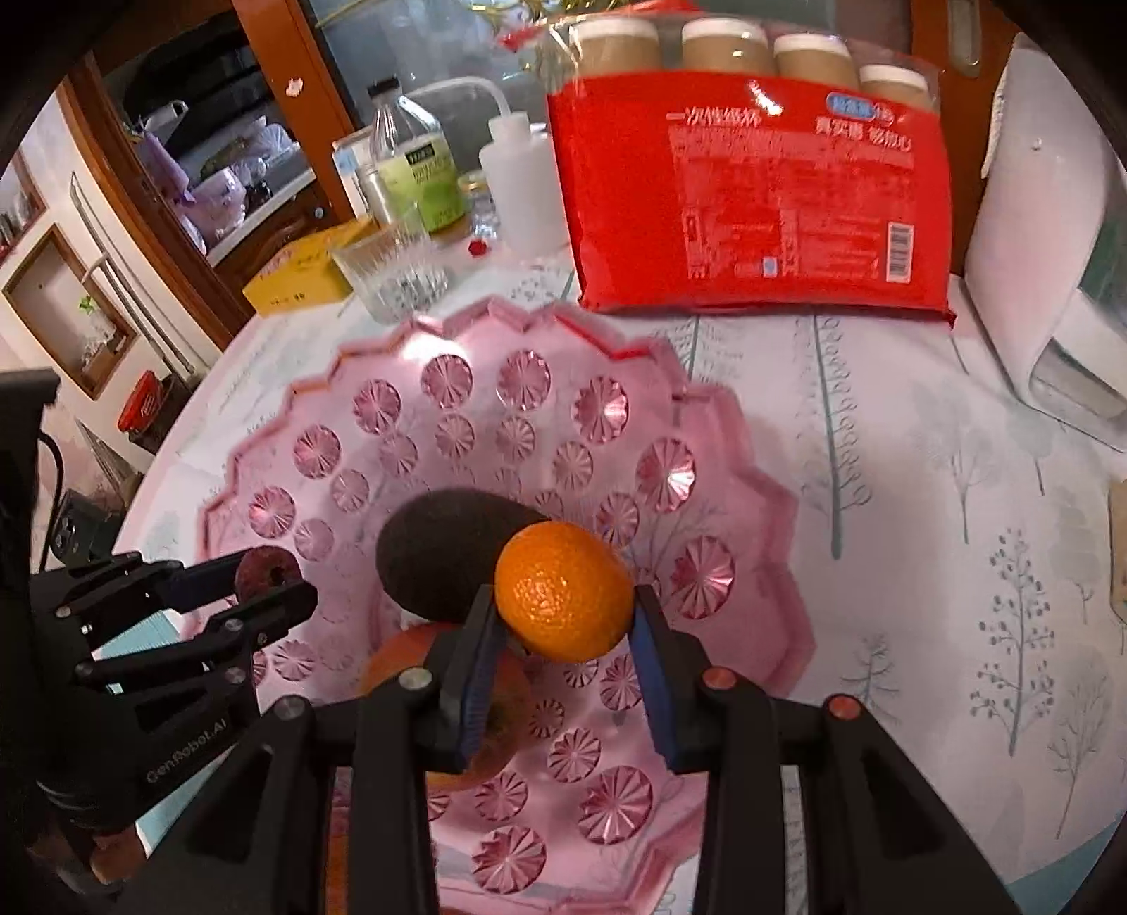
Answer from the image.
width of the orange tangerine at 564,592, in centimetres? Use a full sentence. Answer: The real-world width of the orange tangerine at 564,592 is close to 4.1 centimetres.
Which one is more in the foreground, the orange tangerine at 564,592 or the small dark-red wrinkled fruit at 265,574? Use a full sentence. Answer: Looking at the orange tangerine at 564,592 and the small dark-red wrinkled fruit at 265,574, what sits nearer the lens is the orange tangerine.
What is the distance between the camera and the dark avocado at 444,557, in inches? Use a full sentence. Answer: The depth of the dark avocado at 444,557 is 6.0 inches.
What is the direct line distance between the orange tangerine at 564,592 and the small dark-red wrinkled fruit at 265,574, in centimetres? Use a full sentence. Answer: The straight-line distance between the orange tangerine at 564,592 and the small dark-red wrinkled fruit at 265,574 is 13.0 centimetres.
